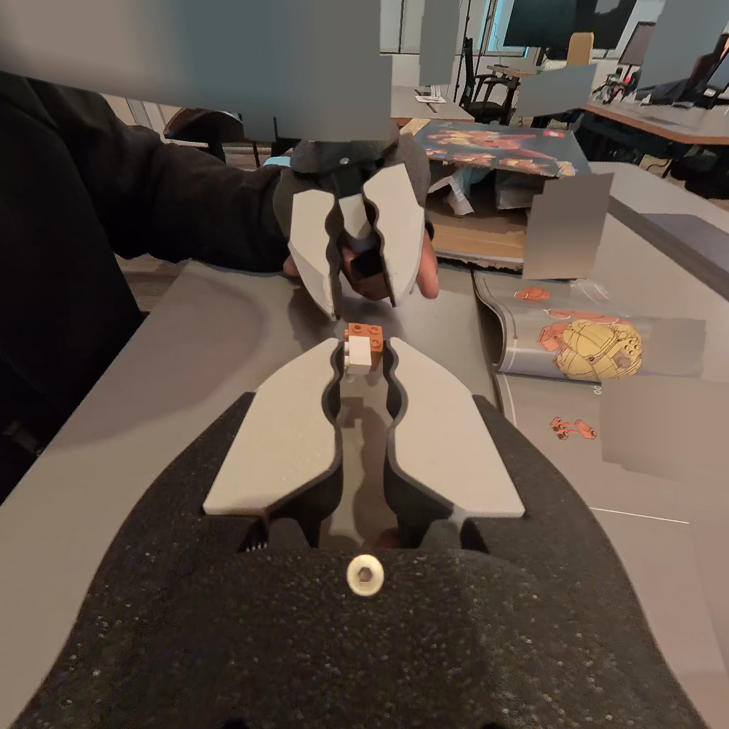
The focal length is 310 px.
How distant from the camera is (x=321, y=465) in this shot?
0.237 feet

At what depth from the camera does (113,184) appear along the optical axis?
0.280m

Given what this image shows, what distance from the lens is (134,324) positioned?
0.282m

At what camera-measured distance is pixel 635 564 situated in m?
0.152

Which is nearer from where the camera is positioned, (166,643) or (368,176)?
(166,643)

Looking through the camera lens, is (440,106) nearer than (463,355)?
No

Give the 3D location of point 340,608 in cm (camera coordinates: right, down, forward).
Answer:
(-0.4, 3.7, 4.6)

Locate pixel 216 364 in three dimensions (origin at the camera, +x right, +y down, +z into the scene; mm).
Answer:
(-117, 0, 241)

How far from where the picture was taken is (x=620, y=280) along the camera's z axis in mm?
334

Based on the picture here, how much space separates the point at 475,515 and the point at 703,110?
3.564m

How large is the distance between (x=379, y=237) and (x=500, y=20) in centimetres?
657.6

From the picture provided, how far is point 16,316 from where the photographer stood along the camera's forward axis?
0.180 meters

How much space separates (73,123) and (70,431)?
243 millimetres

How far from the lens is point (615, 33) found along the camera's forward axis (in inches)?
160.66

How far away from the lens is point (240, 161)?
3.136 meters

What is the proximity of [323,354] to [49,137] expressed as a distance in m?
0.276

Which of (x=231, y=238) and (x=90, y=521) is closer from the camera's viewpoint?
(x=90, y=521)

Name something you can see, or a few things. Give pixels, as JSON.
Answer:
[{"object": "window", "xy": [500, 30]}]
